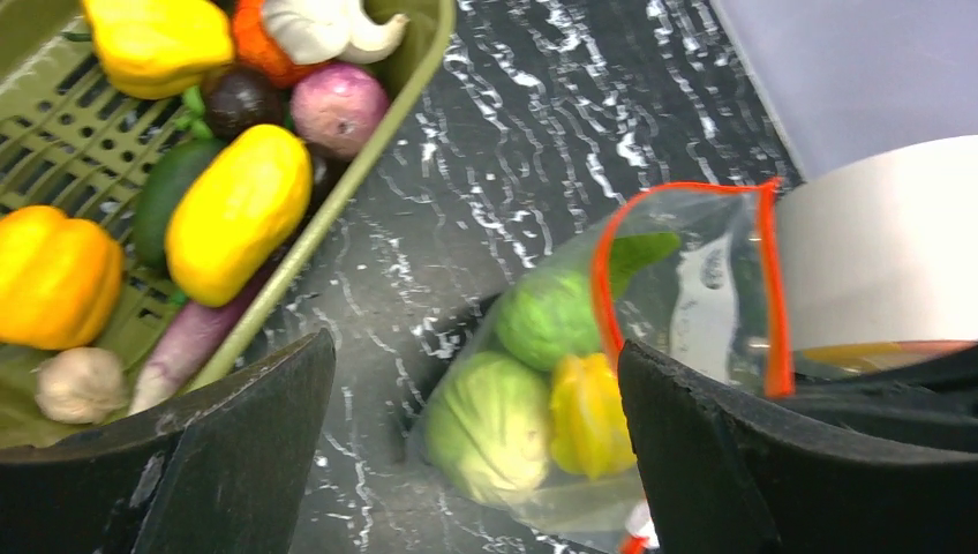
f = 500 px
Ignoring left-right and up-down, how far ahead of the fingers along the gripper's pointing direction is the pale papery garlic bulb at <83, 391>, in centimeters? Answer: approximately 5.7 cm
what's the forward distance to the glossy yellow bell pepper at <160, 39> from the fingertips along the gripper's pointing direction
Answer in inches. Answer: approximately 10.3 in
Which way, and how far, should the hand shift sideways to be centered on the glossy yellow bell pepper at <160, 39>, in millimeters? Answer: 220 mm to the left
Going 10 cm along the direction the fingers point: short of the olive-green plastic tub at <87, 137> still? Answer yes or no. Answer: yes
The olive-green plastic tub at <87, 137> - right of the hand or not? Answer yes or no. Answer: no
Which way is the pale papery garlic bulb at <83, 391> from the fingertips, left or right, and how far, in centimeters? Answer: 23.9 cm to the left
